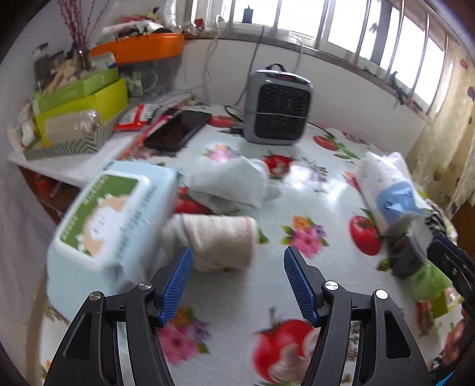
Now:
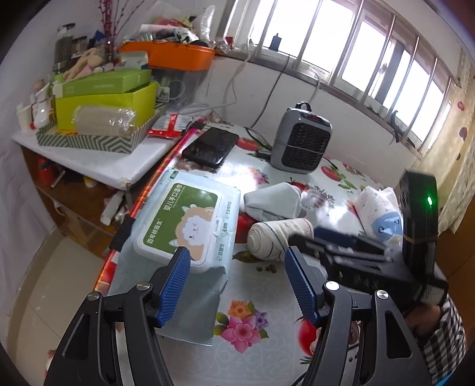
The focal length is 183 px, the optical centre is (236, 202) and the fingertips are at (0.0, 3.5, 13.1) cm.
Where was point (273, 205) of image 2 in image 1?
[222, 186]
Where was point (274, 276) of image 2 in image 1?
[235, 278]
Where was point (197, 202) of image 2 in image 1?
[115, 192]
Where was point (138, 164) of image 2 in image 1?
[102, 161]
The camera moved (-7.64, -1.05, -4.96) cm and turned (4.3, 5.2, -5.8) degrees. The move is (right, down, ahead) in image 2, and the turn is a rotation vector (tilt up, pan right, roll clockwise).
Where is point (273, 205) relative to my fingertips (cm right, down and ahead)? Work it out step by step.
Match in image 1: (222, 186)
Lens distortion: small
Without the rotation = (222, 186) rotated by (-4.3, -5.2, 5.8) degrees = (206, 197)
Parallax in x = 206 − 273 = -67 px
Pixels from centre = 206 − 236 = -30 px
Depth = (focal length × move right − pixels from centre × move ahead) ÷ parallax = (183 × (-7.64) − (-30) × (-4.96)) ÷ (-67) = (-1398.12 − 148.8) ÷ (-67) = -1546.92 ÷ (-67) = 23.1 cm
Right of the camera = (x − centre x) × depth ÷ focal length = (273 − 236) × 23.1 ÷ 183 = 4.7 cm
Down from the camera = (y − centre y) × depth ÷ focal length = (205 − 202) × 23.1 ÷ 183 = 0.4 cm
Offset = (right, down, depth) − fingertips = (4.7, 0.4, 23.1) − (0.0, 3.5, 13.1) = (4.7, -3.1, 10.0) cm
If I closed now, would that point be between the fingertips? no
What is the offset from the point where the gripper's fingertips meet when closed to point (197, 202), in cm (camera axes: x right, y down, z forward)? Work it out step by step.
Match in image 1: (115, 192)
Lens distortion: too large to triangulate
Estimated depth ≈ 17.1 cm
Right of the camera = (x − centre x) × depth ÷ focal length = (197 − 236) × 17.1 ÷ 183 = -3.6 cm
Down from the camera = (y − centre y) × depth ÷ focal length = (202 − 202) × 17.1 ÷ 183 = 0.0 cm
Offset = (right, down, depth) − fingertips = (-3.6, 0.0, 17.1) − (0.0, 3.5, 13.1) = (-3.6, -3.5, 4.0) cm
If I closed now, would that point be between the fingertips? no
